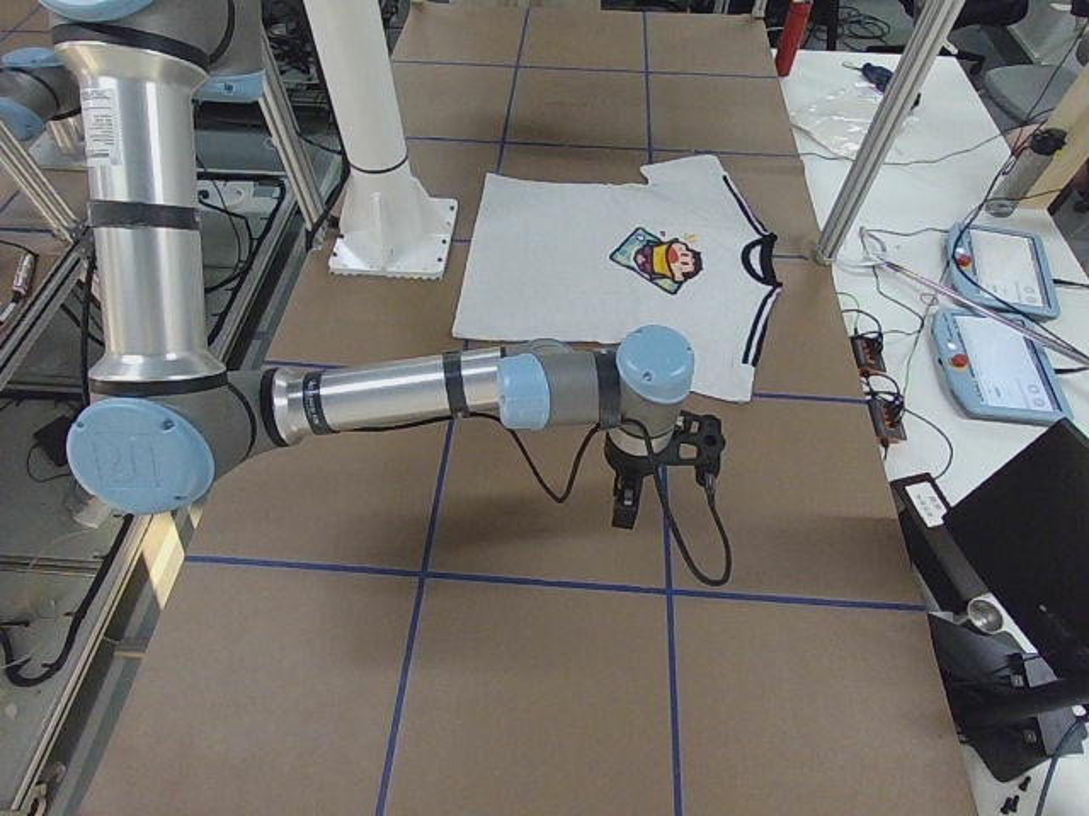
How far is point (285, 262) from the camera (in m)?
2.668
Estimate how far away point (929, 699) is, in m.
0.916
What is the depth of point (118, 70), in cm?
52.3
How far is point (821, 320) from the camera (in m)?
1.342
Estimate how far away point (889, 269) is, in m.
1.566
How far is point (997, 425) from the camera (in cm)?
130.6
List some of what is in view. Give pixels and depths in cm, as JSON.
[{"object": "orange black adapter box", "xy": [866, 349], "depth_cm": 138.3}, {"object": "black laptop computer", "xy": [1020, 536], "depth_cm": 88.0}, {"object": "metal reacher grabber tool", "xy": [873, 249], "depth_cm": 162.0}, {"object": "aluminium frame post", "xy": [924, 34], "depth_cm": 102.5}, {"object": "black monitor stand", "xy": [1016, 716], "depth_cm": 95.3}, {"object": "red bottle", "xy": [793, 28], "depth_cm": 199.6}]
